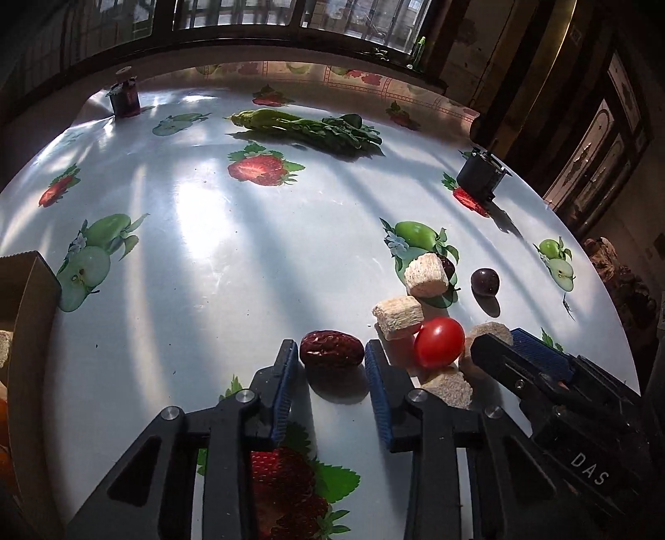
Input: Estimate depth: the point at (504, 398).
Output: ~5.4 inches
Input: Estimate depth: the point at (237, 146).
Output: ~9.5 inches
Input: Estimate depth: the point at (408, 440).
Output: ~2.4 inches
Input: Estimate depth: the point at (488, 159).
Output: ~11.1 inches
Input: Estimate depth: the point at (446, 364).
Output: ~5.0 inches
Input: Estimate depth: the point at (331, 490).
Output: ~3.6 inches
